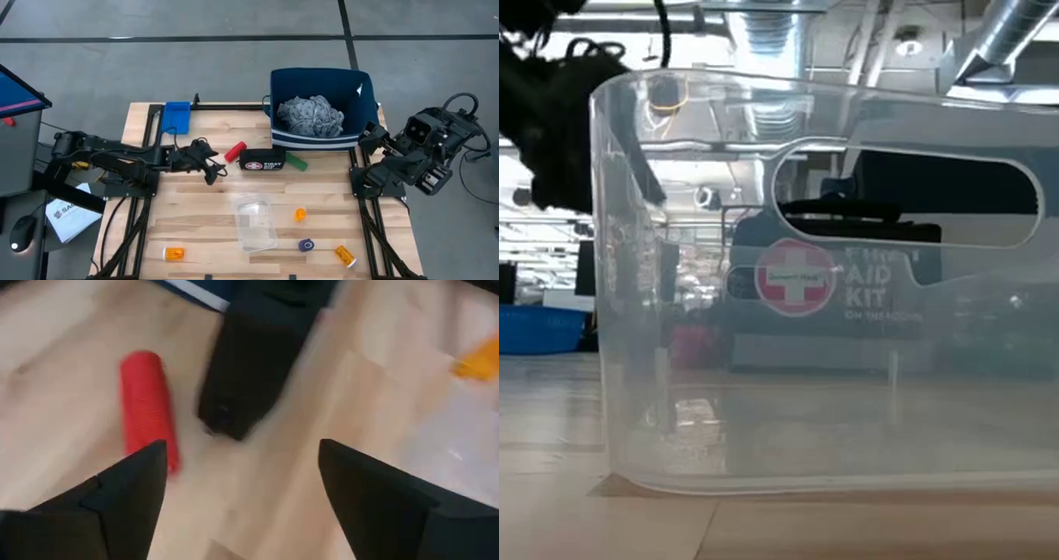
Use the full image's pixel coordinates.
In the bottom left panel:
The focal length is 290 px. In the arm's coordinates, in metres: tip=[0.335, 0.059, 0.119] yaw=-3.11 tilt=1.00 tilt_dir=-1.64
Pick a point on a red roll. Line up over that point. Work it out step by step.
Red roll: pixel (147, 408)
Where the gripper would land: (210, 534)
Gap right in the image ≈ -0.056 m
Gap up in the image ≈ 0.080 m
Image right, in the arm's axes = (cos(yaw), sin(yaw)) = (cos(-3.11), sin(-3.11)) = (-1.000, -0.032)
Image up, in the arm's axes = (-sin(yaw), cos(yaw)) = (0.032, -1.000)
Move = gap right × image right + gap up × image up = -0.056 × (-1.000, -0.032) + 0.080 × (0.032, -1.000) = (0.059, -0.078) m
New position = tip + move = (0.335, 0.059) + (0.059, -0.078) = (0.394, -0.019) m
Length of the move = √(0.059² + (-0.078)²) = 0.098 m
Lined up before the move (within 0.02 m)? 0.098 ≥ 0.02, so no
